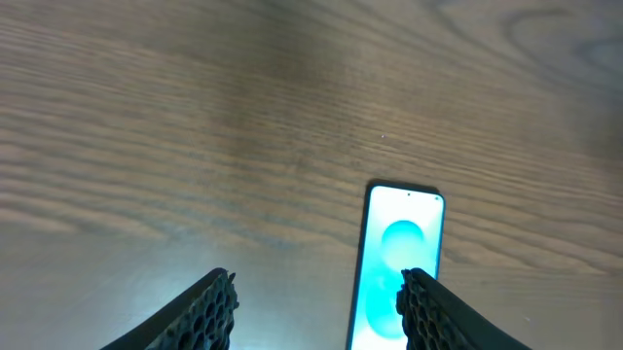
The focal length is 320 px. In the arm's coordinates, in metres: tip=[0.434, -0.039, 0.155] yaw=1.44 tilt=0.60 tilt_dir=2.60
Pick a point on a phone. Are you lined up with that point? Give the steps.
Phone: pixel (405, 207)
Spot straight below the gripper: (257, 234)
Gap right in the image ≈ 0.125 m
Gap up in the image ≈ 0.022 m
Image right, in the arm's axes = (cos(yaw), sin(yaw)) = (cos(1.44), sin(1.44)) = (0.130, 0.991)
Image up, in the arm's axes = (-sin(yaw), cos(yaw)) = (-0.991, 0.130)
Move = gap right × image right + gap up × image up = 0.125 × (0.130, 0.991) + 0.022 × (-0.991, 0.130) = (-0.006, 0.127) m
Goal = tip + move = (0.434, -0.039) + (-0.006, 0.127) = (0.428, 0.088) m
Length of the move = √((-0.006)² + 0.127²) = 0.127 m
Lined up (within 0.02 m)? 0.127 ≥ 0.02, so no
